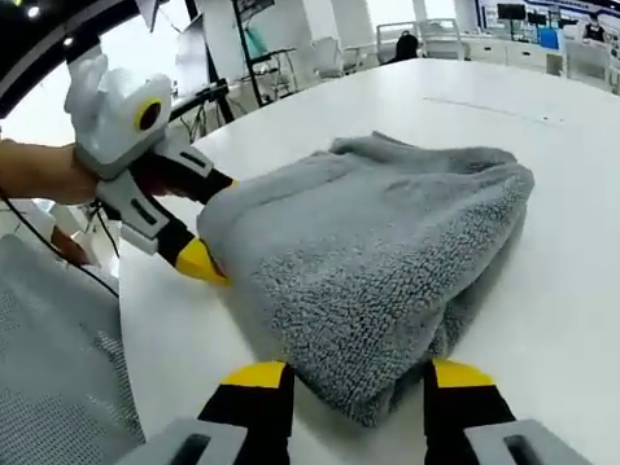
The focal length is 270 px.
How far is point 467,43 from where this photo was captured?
1.89 meters

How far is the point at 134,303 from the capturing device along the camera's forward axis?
0.23 m

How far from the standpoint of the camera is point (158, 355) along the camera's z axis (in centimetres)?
17.8

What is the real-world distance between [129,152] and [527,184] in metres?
0.26

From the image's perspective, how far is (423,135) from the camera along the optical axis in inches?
12.49

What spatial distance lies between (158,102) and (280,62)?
255.8cm

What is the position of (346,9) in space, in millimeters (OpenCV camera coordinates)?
(423, -3542, 3263)

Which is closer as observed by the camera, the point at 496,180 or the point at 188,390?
the point at 496,180

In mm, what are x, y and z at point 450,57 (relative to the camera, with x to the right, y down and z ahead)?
(1327, -1788, 2073)

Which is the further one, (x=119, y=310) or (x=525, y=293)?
(x=119, y=310)

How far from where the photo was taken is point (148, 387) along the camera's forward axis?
156 mm

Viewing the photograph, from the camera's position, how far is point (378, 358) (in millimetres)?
88

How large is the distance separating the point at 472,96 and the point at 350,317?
52.0 cm

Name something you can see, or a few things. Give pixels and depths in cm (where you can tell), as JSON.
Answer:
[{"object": "towel", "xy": [375, 249], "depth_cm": 12.0}, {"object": "chair", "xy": [38, 367]}]

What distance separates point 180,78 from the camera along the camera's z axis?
82.0cm

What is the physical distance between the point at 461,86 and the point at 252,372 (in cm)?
65.2

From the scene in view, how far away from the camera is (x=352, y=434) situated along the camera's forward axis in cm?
10.5

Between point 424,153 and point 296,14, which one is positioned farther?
point 296,14
